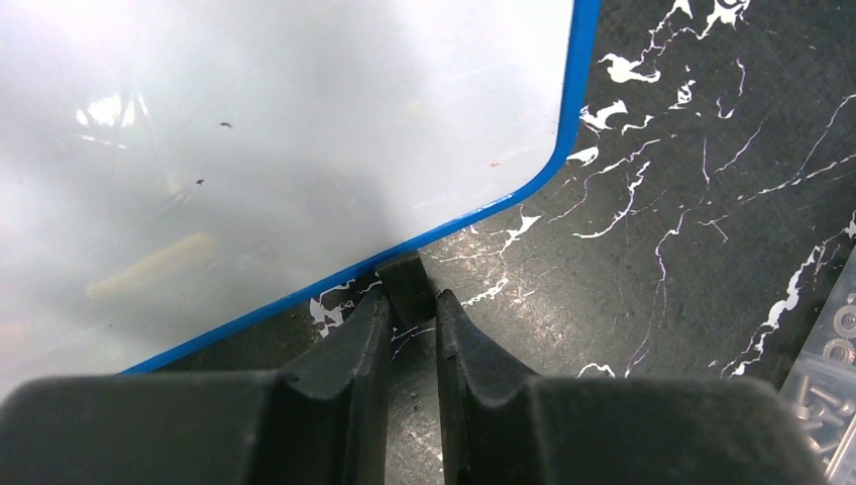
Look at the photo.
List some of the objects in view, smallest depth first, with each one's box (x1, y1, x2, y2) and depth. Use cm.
1. metal nut: [833, 304, 856, 338], 16.6 cm
2. clear plastic organizer box: [781, 251, 856, 485], 16.6 cm

